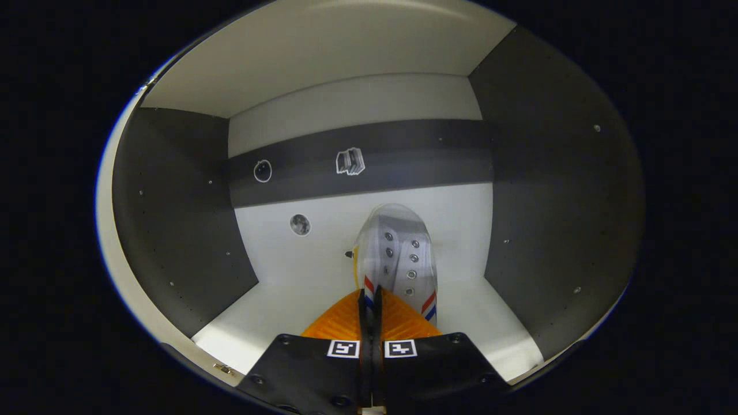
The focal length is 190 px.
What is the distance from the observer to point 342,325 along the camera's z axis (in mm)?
86

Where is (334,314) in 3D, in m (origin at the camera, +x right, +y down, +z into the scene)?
(-0.022, 0.073, 0.097)

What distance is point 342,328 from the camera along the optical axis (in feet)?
0.27

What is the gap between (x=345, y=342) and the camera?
2.54 inches

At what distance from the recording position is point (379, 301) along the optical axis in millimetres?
115

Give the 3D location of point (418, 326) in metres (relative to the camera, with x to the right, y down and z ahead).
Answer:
(0.028, 0.074, 0.083)

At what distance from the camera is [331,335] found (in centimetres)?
7.6

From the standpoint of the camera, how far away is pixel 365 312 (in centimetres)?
10.5

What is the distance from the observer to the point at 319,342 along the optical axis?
62 millimetres

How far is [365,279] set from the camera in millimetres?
138

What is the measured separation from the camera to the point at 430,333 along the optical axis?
0.246ft
